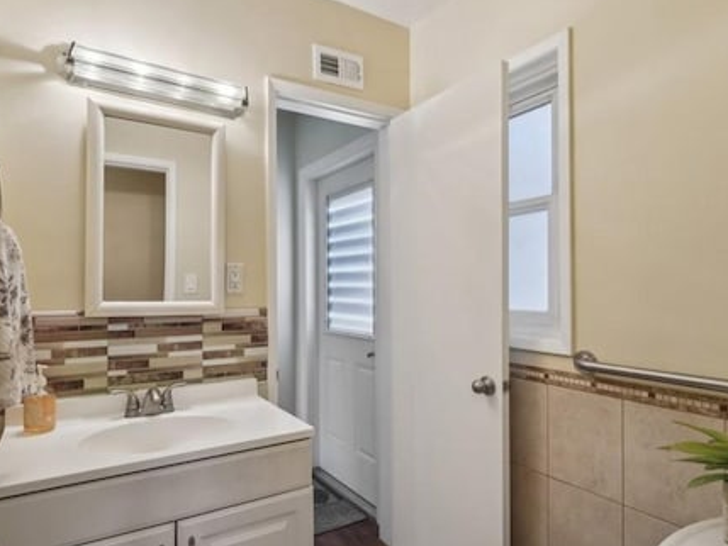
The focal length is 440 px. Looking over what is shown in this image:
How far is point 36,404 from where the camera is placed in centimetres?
125

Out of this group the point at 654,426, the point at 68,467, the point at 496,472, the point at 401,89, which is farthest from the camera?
the point at 401,89

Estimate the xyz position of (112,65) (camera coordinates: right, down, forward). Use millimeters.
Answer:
(-850, -701, 1442)

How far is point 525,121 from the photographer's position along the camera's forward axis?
1858 mm

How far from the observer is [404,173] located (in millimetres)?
2026

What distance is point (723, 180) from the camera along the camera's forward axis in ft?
3.93

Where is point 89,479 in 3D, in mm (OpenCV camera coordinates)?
(-654, 488, 1014)

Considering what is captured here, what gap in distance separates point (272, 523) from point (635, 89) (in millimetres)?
1662

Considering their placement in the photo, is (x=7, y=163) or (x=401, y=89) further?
(x=401, y=89)

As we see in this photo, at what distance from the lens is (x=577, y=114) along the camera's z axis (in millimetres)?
1520

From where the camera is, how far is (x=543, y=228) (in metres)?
1.77

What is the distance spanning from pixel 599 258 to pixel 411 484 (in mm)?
1205

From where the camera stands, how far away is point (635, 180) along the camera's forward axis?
4.50ft

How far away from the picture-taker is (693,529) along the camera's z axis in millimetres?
1021

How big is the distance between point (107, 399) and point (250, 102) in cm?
122

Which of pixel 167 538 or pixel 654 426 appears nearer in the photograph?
pixel 167 538

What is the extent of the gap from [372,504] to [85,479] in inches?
70.2

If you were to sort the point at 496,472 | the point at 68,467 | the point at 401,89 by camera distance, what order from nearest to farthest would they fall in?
the point at 68,467
the point at 496,472
the point at 401,89

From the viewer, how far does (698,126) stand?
1.25 m

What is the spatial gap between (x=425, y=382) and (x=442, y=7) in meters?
1.66

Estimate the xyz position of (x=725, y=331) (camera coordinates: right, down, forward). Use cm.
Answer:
(91, 15, 119)

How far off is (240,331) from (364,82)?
1255mm

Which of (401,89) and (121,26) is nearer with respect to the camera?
(121,26)
